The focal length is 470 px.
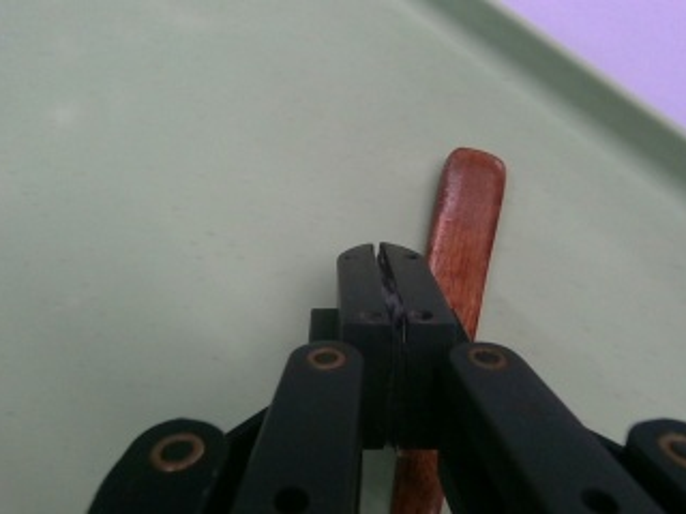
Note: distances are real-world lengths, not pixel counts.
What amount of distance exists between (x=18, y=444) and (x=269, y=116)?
10.1 centimetres

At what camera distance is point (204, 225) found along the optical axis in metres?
0.12

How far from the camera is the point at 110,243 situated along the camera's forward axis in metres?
0.12

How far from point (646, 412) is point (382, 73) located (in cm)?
11.1

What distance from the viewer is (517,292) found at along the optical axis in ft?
0.38

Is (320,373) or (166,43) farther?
(166,43)

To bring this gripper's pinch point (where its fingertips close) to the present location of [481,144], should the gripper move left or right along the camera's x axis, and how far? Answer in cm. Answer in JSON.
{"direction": "right", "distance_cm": 3.1}

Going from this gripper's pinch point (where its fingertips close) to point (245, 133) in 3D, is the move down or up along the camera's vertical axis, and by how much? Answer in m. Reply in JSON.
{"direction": "up", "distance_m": 0.041}

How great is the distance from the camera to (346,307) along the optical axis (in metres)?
0.08

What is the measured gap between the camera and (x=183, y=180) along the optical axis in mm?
126

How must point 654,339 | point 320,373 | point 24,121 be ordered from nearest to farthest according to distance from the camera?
point 320,373, point 654,339, point 24,121

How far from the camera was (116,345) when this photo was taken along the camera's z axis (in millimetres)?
110

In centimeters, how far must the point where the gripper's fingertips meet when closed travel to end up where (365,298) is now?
3.4

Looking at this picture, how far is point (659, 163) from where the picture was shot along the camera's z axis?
12.5 cm

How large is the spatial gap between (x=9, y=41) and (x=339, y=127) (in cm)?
10.7

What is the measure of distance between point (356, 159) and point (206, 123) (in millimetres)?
44

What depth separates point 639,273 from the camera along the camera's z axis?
117 millimetres

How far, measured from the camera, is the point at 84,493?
99 millimetres

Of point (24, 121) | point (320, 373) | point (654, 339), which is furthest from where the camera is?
point (24, 121)

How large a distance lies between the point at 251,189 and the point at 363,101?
0.04 meters

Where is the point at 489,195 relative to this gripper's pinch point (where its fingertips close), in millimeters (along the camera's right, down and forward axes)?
(30, -22, 6)

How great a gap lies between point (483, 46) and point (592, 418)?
107mm

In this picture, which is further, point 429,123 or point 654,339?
point 429,123

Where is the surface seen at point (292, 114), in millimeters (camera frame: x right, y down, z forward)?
(-14, -41, 133)

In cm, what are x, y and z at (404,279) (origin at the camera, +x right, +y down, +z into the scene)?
(1.1, 0.4, 8.3)

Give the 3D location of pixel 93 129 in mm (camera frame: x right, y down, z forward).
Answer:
(-71, -36, 131)
